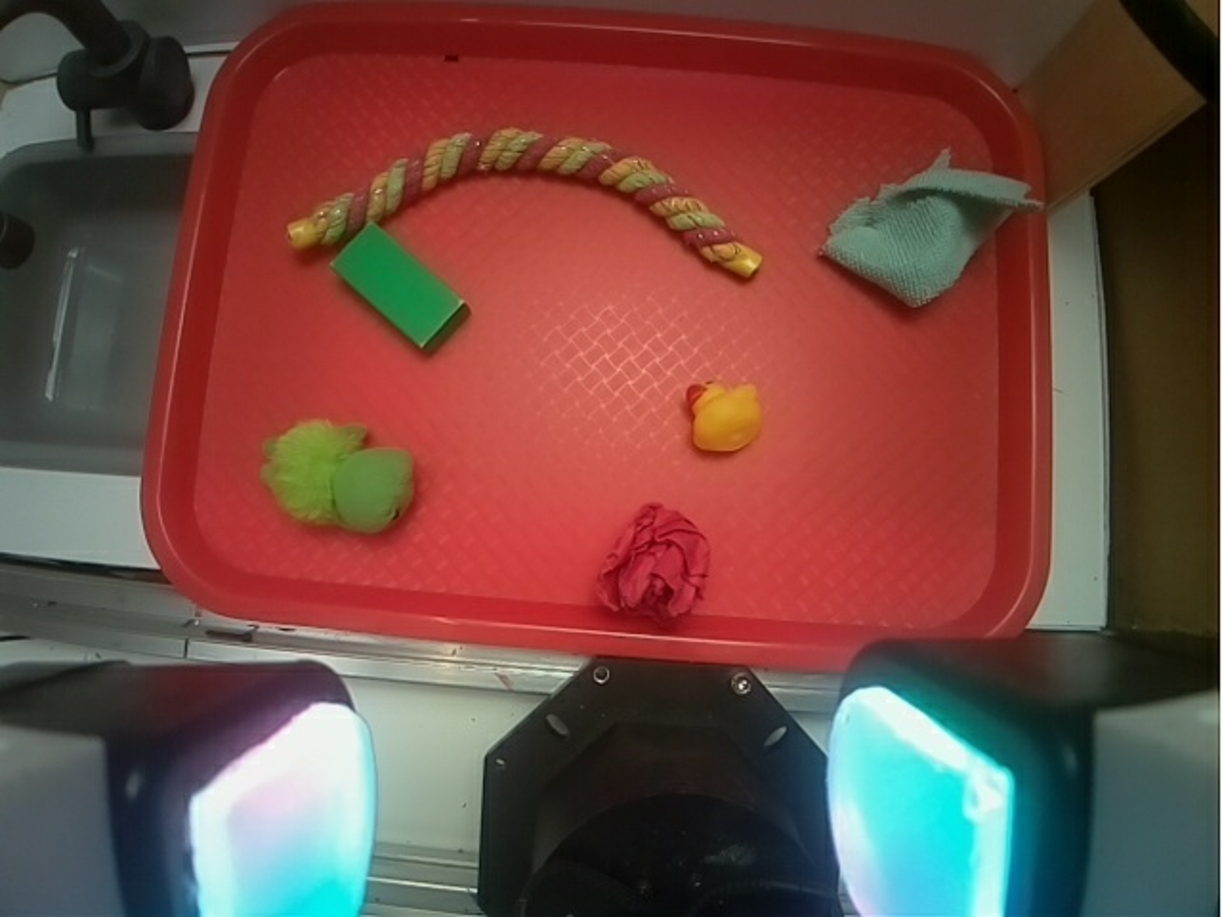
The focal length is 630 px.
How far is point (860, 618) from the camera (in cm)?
28.3
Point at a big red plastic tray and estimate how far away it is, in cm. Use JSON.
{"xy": [611, 608], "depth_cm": 26.1}
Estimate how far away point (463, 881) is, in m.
0.276
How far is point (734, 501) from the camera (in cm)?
28.8
